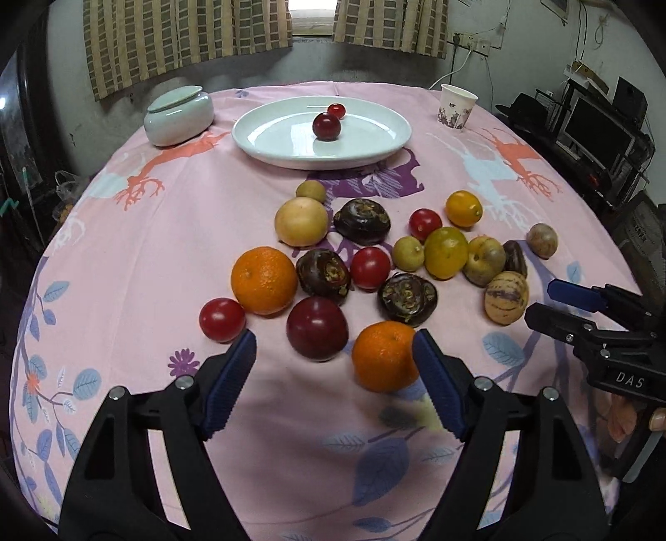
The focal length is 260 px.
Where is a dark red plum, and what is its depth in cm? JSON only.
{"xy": [317, 328], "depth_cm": 14.3}
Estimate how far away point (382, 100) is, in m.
0.468
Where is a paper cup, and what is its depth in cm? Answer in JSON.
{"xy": [456, 107], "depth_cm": 35.4}
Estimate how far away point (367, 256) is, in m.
0.184
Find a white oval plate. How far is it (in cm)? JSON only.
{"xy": [374, 142], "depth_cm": 33.4}
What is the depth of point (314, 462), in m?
0.116
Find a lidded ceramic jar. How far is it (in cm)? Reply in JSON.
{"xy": [179, 115], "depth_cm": 31.3}
